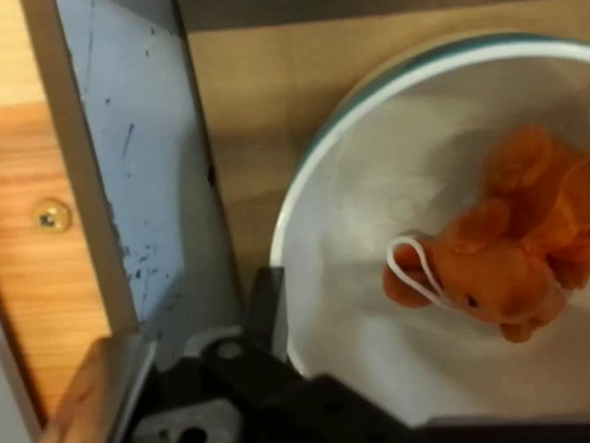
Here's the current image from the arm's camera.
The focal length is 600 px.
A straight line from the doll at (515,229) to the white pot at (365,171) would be 5.2 centimeters long.
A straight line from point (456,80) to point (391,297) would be 7.4 centimeters long.
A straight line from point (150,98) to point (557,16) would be 12.7 centimeters long.
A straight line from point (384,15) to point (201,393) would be 13.2 centimeters long.
